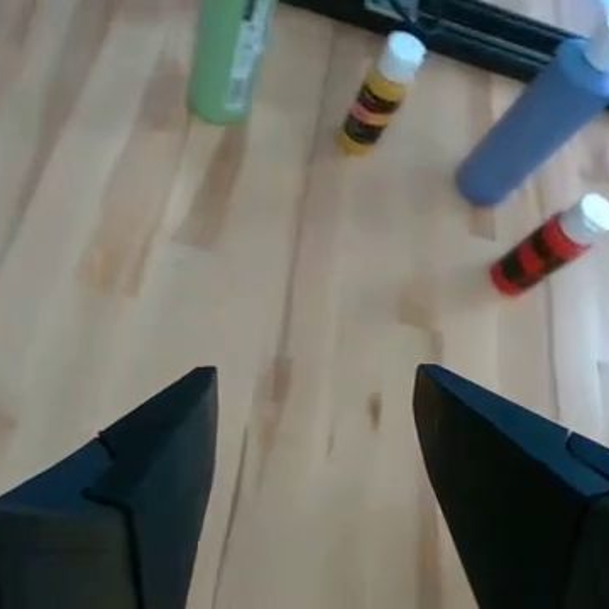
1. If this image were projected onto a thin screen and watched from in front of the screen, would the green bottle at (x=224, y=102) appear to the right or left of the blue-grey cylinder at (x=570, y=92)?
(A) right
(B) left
(B) left
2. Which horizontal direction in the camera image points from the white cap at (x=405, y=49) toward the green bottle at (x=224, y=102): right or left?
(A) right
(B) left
(B) left
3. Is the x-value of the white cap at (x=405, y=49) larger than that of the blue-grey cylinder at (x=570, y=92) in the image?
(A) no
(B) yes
(A) no
